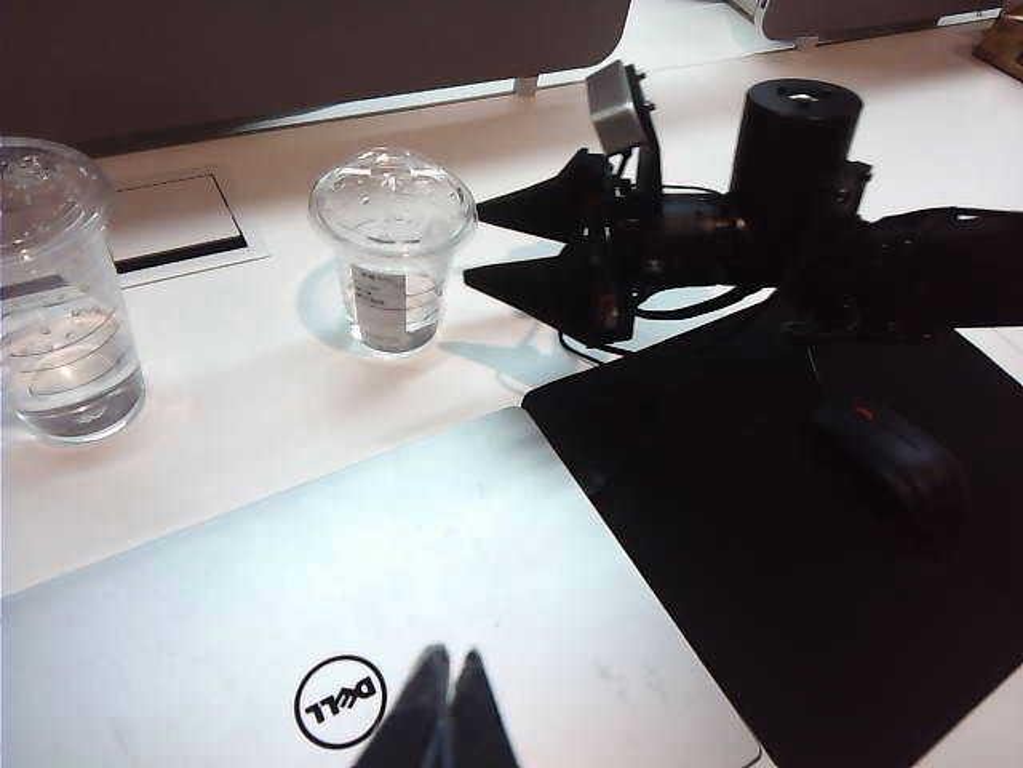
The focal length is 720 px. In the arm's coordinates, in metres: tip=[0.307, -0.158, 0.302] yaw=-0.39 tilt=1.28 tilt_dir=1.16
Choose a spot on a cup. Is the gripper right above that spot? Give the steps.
Cup: pixel (72, 375)
Where the gripper would land: below the image
Gap right in the image ~ -0.208 m
Gap up in the image ~ 0.223 m
Image right, in the arm's axes = (cos(yaw), sin(yaw)) = (cos(-0.39), sin(-0.39)) = (0.925, -0.380)
Image up, in the arm's axes = (-sin(yaw), cos(yaw)) = (0.380, 0.925)
Move = gap right * image right + gap up * image up = -0.208 * (0.925, -0.380) + 0.223 * (0.380, 0.925) = (-0.108, 0.285) m
New position = tip + move = (0.307, -0.158) + (-0.108, 0.285) = (0.199, 0.127) m
Length of the move = sqrt((-0.108)**2 + 0.285**2) = 0.305 m
Lined up (within 0.02 m)? 0.305 >= 0.02, so no
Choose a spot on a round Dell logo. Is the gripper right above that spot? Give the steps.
Round Dell logo: pixel (342, 695)
Where the gripper would land: below the image
Gap right in the image ~ -0.049 m
Gap up in the image ~ 0.090 m
Image right, in the arm's axes = (cos(yaw), sin(yaw)) = (cos(-0.39), sin(-0.39)) = (0.925, -0.380)
Image up, in the arm's axes = (-sin(yaw), cos(yaw)) = (0.380, 0.925)
Move = gap right * image right + gap up * image up = -0.049 * (0.925, -0.380) + 0.090 * (0.380, 0.925) = (-0.011, 0.102) m
New position = tip + move = (0.307, -0.158) + (-0.011, 0.102) = (0.296, -0.056) m
Length of the move = sqrt((-0.011)**2 + 0.102**2) = 0.103 m
Lined up (within 0.02 m)? 0.103 >= 0.02, so no
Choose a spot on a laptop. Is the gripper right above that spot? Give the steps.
Laptop: pixel (264, 636)
Where the gripper would land: below the image
Gap right in the image ~ -0.090 m
Gap up in the image ~ 0.114 m
Image right, in the arm's axes = (cos(yaw), sin(yaw)) = (cos(-0.39), sin(-0.39)) = (0.925, -0.380)
Image up, in the arm's axes = (-sin(yaw), cos(yaw)) = (0.380, 0.925)
Move = gap right * image right + gap up * image up = -0.090 * (0.925, -0.380) + 0.114 * (0.380, 0.925) = (-0.040, 0.140) m
New position = tip + move = (0.307, -0.158) + (-0.040, 0.140) = (0.267, -0.018) m
Length of the move = sqrt((-0.040)**2 + 0.140**2) = 0.146 m
Lined up (within 0.02 m)? 0.146 >= 0.02, so no
